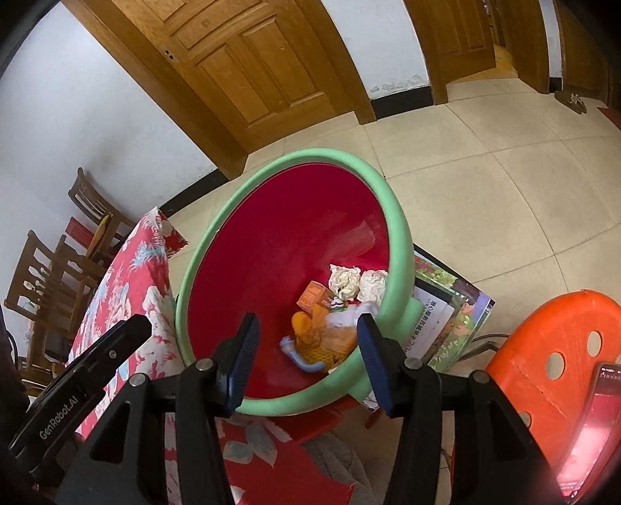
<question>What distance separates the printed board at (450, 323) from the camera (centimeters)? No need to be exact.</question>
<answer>Approx. 31 cm</answer>
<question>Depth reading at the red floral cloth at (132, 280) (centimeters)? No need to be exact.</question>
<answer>Approx. 28 cm</answer>
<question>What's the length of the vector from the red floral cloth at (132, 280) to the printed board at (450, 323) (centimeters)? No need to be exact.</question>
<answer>Approx. 49 cm</answer>
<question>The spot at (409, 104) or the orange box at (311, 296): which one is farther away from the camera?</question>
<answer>The spot at (409, 104)</answer>
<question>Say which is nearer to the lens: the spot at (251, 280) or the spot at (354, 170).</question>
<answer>The spot at (354, 170)</answer>
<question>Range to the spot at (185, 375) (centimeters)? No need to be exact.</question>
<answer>Approx. 7 cm</answer>
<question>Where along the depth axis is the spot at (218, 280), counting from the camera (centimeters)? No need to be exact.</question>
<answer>Approx. 29 cm</answer>
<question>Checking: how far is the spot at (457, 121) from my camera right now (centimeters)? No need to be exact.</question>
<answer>Approx. 85 cm</answer>
